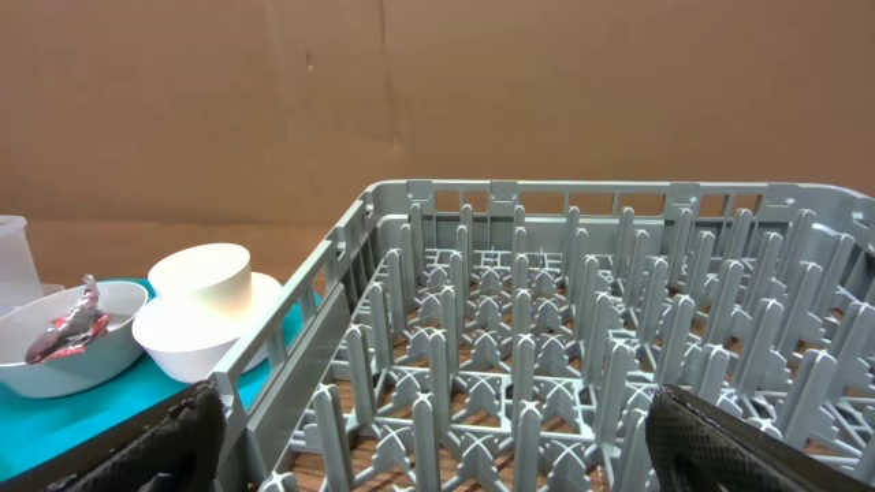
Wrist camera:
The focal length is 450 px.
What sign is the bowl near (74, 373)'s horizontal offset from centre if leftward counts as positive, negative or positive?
positive
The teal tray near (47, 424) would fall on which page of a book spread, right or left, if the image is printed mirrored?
right
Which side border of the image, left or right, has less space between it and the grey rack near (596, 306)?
right
